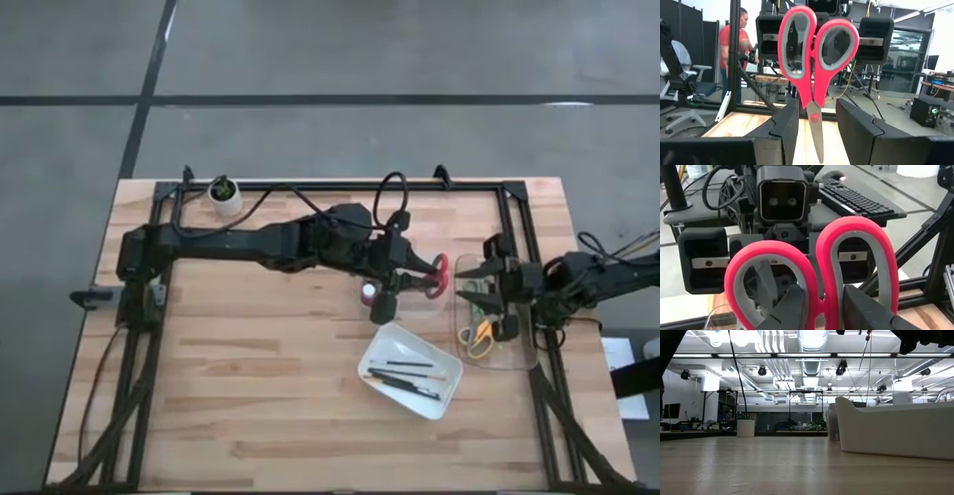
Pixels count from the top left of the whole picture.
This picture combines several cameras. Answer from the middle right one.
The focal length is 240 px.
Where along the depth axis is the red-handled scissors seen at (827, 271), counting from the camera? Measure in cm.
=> 10 cm
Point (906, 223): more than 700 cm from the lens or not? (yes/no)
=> no
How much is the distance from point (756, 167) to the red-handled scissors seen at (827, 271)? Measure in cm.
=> 21 cm
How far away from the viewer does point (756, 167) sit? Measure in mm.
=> 269 mm
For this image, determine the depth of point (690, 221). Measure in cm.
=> 69 cm
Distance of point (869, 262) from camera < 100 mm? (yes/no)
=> no
